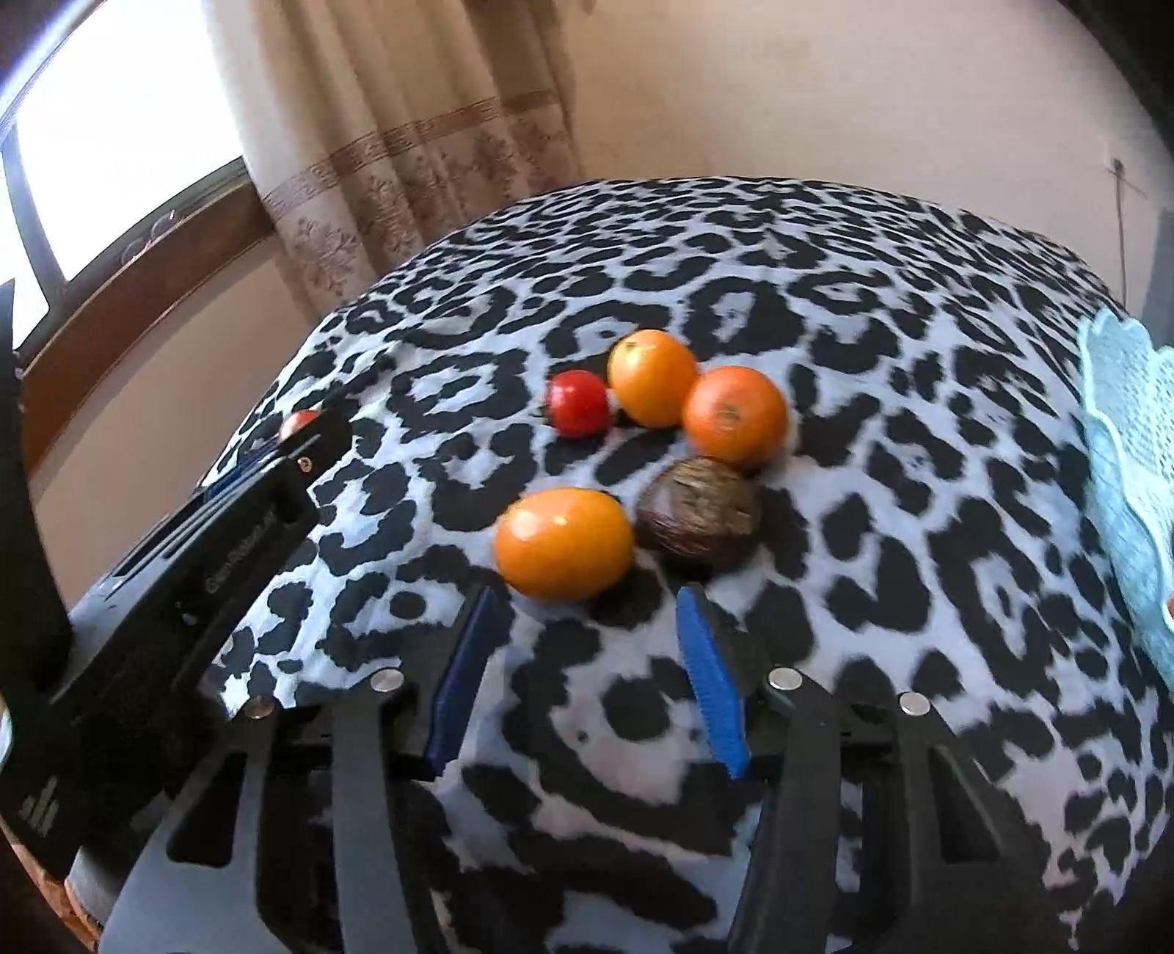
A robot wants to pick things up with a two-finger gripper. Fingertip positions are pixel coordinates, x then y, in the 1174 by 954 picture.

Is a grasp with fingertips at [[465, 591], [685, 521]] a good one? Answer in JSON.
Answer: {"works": false, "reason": "blocked"}

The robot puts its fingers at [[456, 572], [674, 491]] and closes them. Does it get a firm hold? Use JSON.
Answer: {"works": false, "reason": "blocked"}

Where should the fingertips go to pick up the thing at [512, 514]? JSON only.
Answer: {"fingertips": [[474, 535], [688, 584]]}

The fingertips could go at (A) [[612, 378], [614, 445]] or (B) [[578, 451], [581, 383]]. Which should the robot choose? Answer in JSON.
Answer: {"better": "B", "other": "slips"}

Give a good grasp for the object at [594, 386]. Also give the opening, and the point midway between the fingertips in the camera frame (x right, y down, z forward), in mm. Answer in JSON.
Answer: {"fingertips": [[559, 475], [588, 365]], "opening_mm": 67, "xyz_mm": [-3, -29, 196]}

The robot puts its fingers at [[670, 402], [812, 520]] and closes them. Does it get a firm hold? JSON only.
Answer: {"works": false, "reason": "blocked"}

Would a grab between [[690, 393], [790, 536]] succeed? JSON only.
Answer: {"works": false, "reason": "blocked"}

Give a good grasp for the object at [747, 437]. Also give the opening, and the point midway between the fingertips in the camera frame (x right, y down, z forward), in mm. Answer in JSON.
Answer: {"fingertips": [[657, 455], [784, 484]], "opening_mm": 49, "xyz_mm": [50, -5, 157]}

